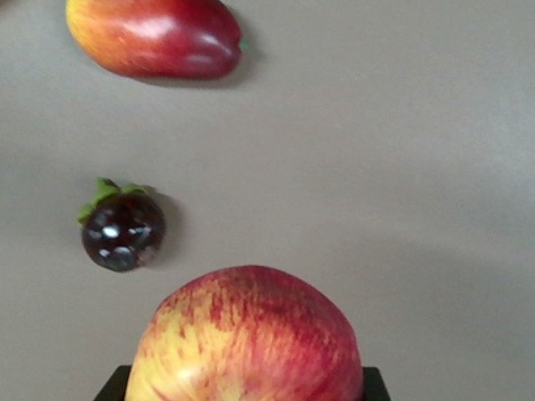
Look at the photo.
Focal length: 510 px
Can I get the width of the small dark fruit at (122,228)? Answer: about 63 mm
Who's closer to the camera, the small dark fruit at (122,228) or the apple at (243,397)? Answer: the apple
